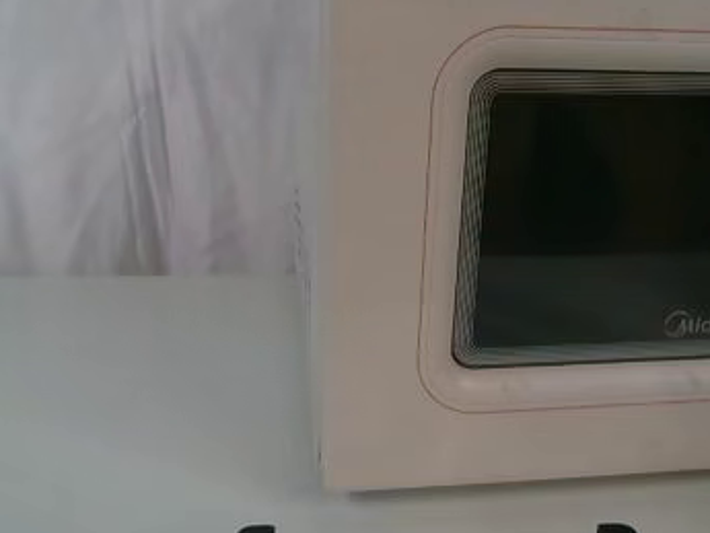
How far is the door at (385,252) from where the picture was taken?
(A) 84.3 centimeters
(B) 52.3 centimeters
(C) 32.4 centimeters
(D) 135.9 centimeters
(C)
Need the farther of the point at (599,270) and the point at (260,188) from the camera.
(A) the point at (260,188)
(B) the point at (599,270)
(A)
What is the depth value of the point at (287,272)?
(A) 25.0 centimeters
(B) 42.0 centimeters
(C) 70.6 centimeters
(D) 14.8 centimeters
(C)
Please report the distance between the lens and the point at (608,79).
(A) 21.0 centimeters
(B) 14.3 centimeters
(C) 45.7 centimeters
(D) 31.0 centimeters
(D)
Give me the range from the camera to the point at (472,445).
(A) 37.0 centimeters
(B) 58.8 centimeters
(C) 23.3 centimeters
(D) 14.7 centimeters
(A)
